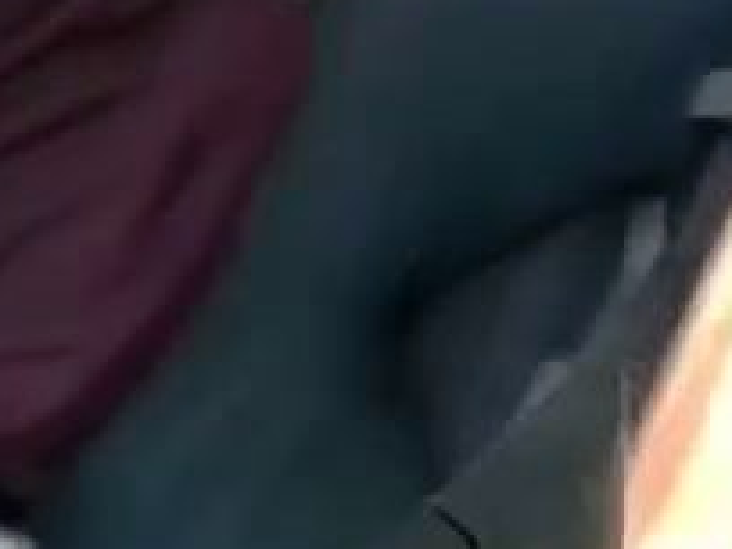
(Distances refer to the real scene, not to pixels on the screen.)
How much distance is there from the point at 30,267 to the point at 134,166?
86mm

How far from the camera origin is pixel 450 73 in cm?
76.4

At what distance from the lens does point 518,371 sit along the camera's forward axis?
2.558 feet

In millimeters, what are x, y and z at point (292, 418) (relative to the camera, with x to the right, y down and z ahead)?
(-42, 89, 758)

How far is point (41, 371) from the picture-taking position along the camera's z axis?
0.783 m

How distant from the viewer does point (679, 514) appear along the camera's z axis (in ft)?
1.481

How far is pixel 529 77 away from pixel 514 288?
148mm

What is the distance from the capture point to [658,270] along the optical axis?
0.498m

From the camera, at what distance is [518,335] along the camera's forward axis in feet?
2.581

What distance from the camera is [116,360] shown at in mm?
785

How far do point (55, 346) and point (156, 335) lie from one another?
5.9 cm

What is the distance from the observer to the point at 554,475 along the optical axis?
0.080 meters

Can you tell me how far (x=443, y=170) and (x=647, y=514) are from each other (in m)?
0.357

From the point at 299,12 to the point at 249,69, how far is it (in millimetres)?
70

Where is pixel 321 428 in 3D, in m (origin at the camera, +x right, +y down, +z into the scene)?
(-0.024, 0.096, 0.759)

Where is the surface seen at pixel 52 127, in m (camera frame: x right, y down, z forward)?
(-0.182, -0.089, 0.740)

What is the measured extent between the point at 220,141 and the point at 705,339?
0.397m

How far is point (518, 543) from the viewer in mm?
70
